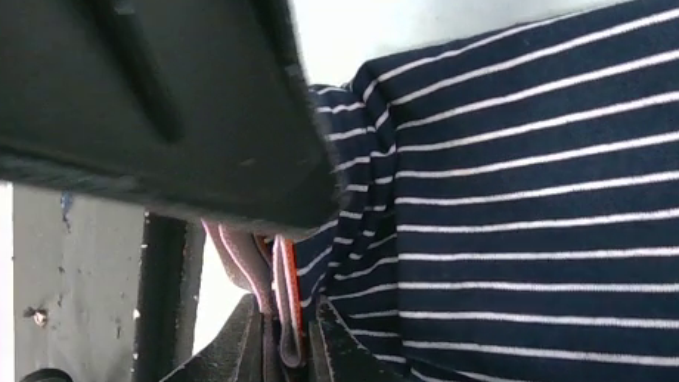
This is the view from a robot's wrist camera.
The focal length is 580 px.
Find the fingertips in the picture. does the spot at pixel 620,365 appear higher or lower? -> In the picture, the spot at pixel 620,365 appears lower than the fingertips.
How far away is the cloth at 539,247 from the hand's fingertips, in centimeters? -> It's 6.3 cm.
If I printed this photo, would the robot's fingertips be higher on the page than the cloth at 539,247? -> No.
